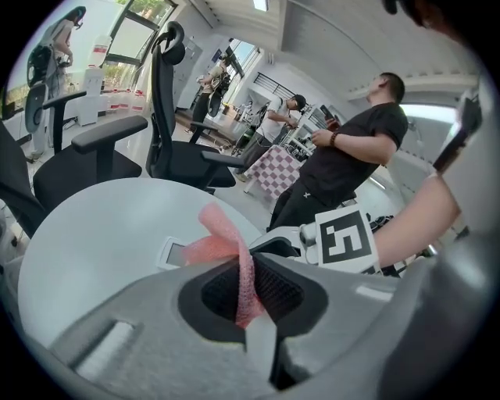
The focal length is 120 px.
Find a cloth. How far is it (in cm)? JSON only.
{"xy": [275, 171], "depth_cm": 140.4}
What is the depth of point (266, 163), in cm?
140.8
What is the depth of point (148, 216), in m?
0.176
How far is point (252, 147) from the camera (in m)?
1.642
